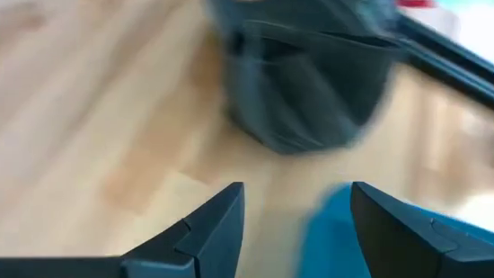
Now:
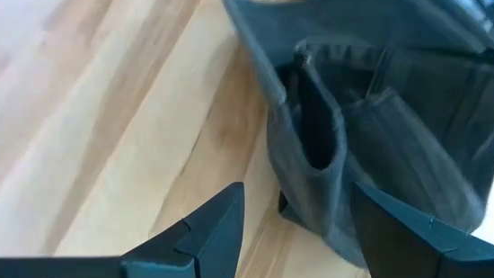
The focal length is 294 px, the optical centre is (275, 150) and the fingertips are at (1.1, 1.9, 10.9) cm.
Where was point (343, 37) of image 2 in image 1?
[280, 23]
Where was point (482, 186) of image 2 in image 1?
[362, 114]
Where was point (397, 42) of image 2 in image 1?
[314, 29]
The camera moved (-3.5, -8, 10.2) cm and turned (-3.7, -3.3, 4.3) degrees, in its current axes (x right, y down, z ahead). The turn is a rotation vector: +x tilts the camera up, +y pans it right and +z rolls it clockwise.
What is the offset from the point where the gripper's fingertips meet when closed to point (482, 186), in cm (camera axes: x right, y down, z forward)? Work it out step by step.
Same point in image 1: (362, 114)
Lens distortion: small
Corrected for the turn = (362, 114) rotated by (3.7, 3.3, -4.3) degrees = (378, 86)
Shift in x = 378 - 482 = -104 px
Pixels from centre = 378 - 275 = 103 px
Depth = (focal length · move right - pixels from centre · move ahead) / shift = (294 · (-3.5) - 103 · 10.2) / (-104) = (-1029 - 1050.6) / (-104) = -2079.6 / (-104) = 20.0 cm
Right of the camera ≈ 14.3 cm
Down from the camera ≈ 2.5 cm
Offset = (right, down, depth) - fingertips = (14.3, 2.5, 20.0) - (1.1, 1.9, 10.9) = (13.2, 0.6, 9.1) cm
Would closing now pinch that exact spot? no
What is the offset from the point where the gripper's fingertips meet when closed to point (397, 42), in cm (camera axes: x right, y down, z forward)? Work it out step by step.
Same point in image 1: (314, 29)
Lens distortion: small
Corrected for the turn = (314, 29) rotated by (3.7, 3.3, -4.3) degrees = (322, 2)
Shift in x = 322 - 397 = -75 px
Pixels from centre = 322 - 275 = 47 px
Depth = (focal length · move right - pixels from centre · move ahead) / shift = (294 · (-3.5) - 47 · 10.2) / (-75) = (-1029 - 479.4) / (-75) = -1508.4 / (-75) = 20.1 cm
Right of the camera ≈ 8.5 cm
Down from the camera ≈ -7.4 cm
Offset = (right, down, depth) - fingertips = (8.5, -7.4, 20.1) - (1.1, 1.9, 10.9) = (7.4, -9.3, 9.2) cm
Would closing now pinch that exact spot? no
